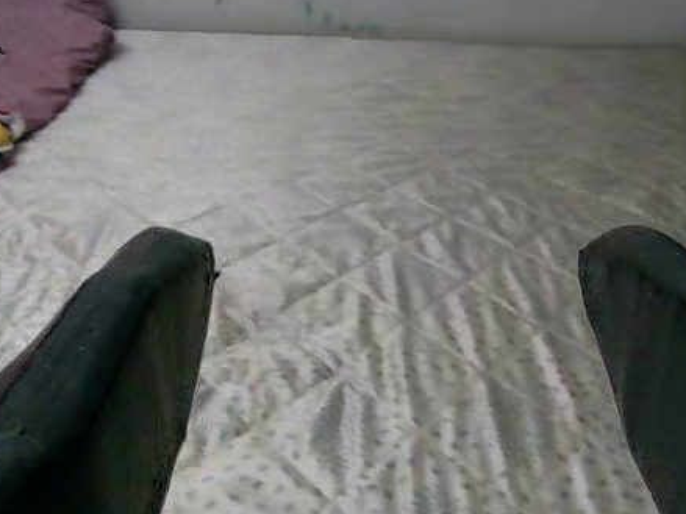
(1) How do point <236, 241> and point <368, 67> compare, which is closer to the camera?
Solution: It looks like point <236, 241> is nearer.
(2) What's the z-distance of point <369, 161> from the camera?
Solution: I'd estimate 89.7 cm.
(3) How much deeper does point <299, 71> sit in the image than point <416, 455>?
Solution: Looks like 62.9 cm.
(4) is the camera less than 100 cm away from point <416, 366>
Solution: Yes
(5) How far does the camera sit from point <32, 11>?
Solution: The depth is 113.7 cm.
